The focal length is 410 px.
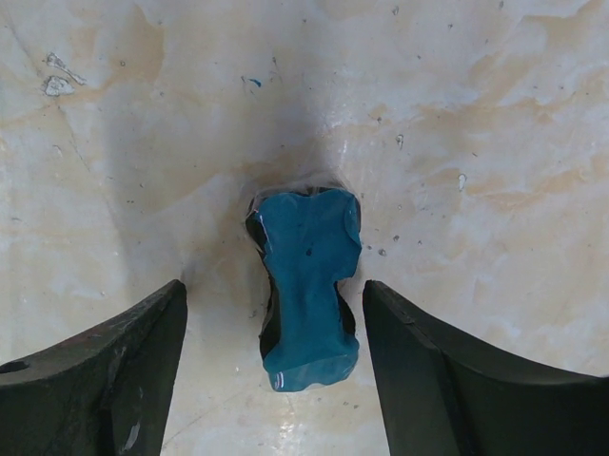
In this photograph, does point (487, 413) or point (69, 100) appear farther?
point (69, 100)

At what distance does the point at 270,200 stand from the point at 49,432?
0.083 meters

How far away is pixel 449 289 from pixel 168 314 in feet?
0.372

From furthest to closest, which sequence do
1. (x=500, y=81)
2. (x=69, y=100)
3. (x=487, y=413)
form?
1. (x=500, y=81)
2. (x=69, y=100)
3. (x=487, y=413)

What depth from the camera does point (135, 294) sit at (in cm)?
14.9

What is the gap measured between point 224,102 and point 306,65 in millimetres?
29

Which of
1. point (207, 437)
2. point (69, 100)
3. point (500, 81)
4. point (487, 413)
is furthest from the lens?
point (207, 437)

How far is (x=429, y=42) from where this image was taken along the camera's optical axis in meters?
0.136

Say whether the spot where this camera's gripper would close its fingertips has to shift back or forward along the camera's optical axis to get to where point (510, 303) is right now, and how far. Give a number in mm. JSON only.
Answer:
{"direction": "forward", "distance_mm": 33}

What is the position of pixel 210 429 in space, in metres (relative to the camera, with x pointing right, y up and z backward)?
(-0.041, -0.089, -0.178)

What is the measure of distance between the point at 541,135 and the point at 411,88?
56 millimetres

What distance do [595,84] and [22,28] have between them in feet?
0.622

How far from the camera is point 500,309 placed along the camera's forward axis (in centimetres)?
18.2

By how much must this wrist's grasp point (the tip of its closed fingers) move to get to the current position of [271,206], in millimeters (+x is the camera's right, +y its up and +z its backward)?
(-1, 28, 22)

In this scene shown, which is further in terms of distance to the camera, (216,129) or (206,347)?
(206,347)

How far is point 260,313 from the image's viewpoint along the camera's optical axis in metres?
0.161

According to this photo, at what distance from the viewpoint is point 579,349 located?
199 mm

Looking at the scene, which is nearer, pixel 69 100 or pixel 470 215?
pixel 69 100

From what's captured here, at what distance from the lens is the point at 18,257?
13.6 centimetres

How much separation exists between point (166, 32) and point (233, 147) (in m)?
0.039

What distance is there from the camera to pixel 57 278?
0.141m

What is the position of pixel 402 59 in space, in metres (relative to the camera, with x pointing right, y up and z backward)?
(0.032, 0.055, -0.136)

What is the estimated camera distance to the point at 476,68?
0.142 m

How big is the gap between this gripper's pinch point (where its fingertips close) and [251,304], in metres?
0.017

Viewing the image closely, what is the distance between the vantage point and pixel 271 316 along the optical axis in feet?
0.474

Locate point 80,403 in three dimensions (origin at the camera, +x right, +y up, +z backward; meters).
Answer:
(-0.039, -0.030, -0.069)

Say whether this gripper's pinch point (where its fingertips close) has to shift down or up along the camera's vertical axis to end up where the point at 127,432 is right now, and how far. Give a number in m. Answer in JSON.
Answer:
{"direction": "down", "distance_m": 0.024}
